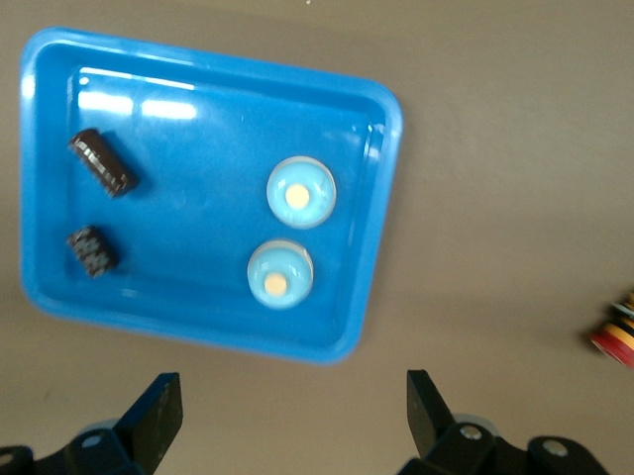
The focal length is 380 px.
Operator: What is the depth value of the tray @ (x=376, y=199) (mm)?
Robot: 339 millimetres
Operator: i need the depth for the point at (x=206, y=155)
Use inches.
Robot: 14.4 inches
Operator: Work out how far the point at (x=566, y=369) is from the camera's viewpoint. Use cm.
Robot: 39.9 centimetres
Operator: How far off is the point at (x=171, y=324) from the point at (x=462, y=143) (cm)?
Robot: 32.9 centimetres
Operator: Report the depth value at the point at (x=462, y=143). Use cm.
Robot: 35.5 centimetres
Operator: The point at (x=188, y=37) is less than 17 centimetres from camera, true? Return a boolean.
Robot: false
